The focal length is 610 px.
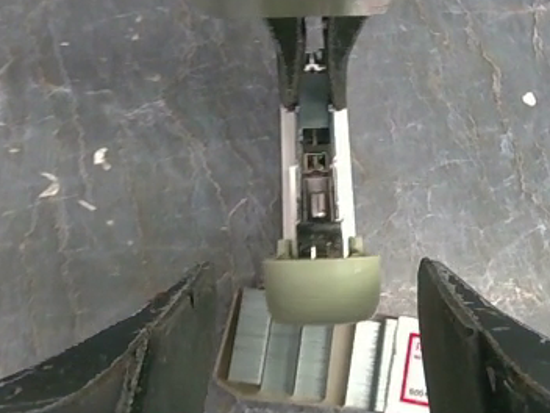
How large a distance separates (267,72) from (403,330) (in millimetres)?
137

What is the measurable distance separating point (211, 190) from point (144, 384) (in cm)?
18.8

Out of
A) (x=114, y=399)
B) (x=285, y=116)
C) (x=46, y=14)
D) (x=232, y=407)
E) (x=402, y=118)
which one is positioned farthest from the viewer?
(x=46, y=14)

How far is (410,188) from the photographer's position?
273 millimetres

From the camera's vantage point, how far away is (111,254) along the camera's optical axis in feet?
0.863

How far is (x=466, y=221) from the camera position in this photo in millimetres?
267

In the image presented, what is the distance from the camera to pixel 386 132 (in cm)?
28.3

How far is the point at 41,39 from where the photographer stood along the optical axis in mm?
301

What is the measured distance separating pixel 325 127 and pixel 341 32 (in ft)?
0.182

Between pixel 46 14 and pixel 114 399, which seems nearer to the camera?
pixel 114 399

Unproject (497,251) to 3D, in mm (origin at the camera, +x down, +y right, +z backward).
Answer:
(20, 98, -262)

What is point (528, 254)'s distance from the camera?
262 mm

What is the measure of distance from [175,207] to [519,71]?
7.06 inches

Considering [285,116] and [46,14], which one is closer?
[285,116]

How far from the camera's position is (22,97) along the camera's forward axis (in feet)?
0.949

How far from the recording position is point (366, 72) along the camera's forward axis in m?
0.294

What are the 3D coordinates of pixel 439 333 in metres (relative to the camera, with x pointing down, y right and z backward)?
(0.024, 0.031, -0.111)

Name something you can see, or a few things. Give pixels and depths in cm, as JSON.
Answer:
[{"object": "box", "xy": [302, 366], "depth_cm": 24.2}]
